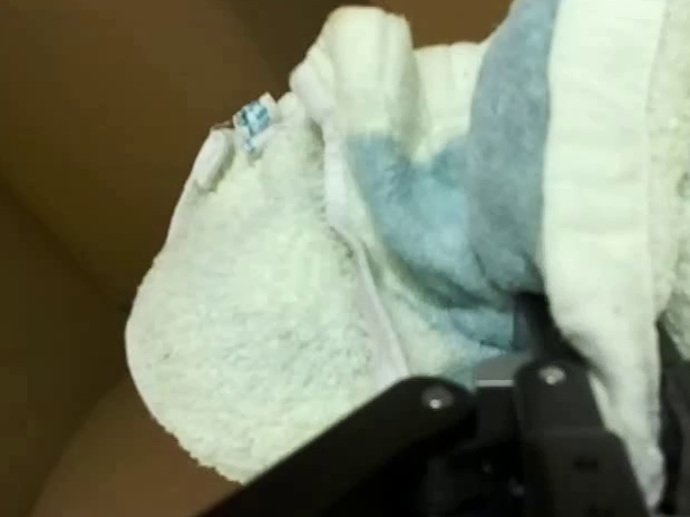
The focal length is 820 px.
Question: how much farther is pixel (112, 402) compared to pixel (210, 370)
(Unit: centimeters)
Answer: 60.8 cm.

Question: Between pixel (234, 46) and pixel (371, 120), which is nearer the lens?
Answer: Pixel (371, 120).

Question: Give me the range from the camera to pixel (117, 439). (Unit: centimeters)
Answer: 72.9 cm.

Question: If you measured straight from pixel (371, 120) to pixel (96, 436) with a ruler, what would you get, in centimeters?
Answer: 65.1 cm.

